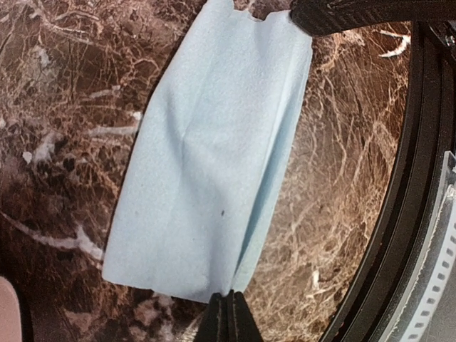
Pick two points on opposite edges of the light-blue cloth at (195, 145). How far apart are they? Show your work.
True size ≈ 6.3 cm
Endpoints: (140, 129), (284, 171)
Apparent size = √((284 - 140)² + (171 - 129)²) = 150 px
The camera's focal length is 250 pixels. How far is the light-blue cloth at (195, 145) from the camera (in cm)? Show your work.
Depth = focal length · true size / apparent size = 250 · 6.3 / 150 = 10.5 cm
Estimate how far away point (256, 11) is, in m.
0.11
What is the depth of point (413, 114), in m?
0.13
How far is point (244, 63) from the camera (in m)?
0.10
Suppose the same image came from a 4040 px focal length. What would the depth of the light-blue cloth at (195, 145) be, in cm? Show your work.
Depth = focal length · true size / apparent size = 4040 · 6.3 / 150 = 169.7 cm
